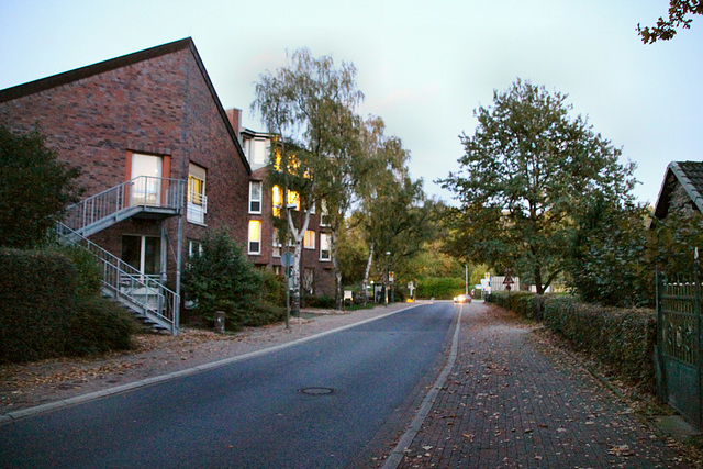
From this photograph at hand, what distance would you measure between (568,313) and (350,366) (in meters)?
6.14

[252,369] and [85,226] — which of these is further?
[85,226]

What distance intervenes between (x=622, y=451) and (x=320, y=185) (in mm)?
25167

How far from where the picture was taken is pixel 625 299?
446 inches

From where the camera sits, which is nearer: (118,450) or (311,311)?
(118,450)

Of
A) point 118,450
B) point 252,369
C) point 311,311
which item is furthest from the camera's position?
point 311,311

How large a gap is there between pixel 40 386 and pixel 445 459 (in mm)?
6875

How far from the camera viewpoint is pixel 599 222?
1648cm

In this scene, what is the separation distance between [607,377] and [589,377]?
46 centimetres

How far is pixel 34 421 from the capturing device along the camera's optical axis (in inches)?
282

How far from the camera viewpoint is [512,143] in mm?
26766

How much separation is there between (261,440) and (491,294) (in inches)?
1971

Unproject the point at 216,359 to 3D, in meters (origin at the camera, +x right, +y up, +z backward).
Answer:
(-3.01, -2.80, -13.13)

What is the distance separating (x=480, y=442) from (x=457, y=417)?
3.99 ft

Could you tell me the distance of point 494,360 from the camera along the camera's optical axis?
1300cm

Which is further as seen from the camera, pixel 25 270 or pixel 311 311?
pixel 311 311

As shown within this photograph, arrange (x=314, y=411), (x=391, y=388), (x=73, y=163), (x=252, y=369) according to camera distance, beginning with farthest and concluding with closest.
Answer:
(x=73, y=163), (x=252, y=369), (x=391, y=388), (x=314, y=411)

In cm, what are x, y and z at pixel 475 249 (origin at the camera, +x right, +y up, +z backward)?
(559, -70, -2656)

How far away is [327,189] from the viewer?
30562 millimetres

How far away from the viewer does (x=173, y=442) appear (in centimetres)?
632

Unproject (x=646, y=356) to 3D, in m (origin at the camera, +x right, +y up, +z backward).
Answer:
(4.15, -1.71, -8.26)

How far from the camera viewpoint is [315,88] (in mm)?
29891

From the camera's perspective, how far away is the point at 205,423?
23.5 feet
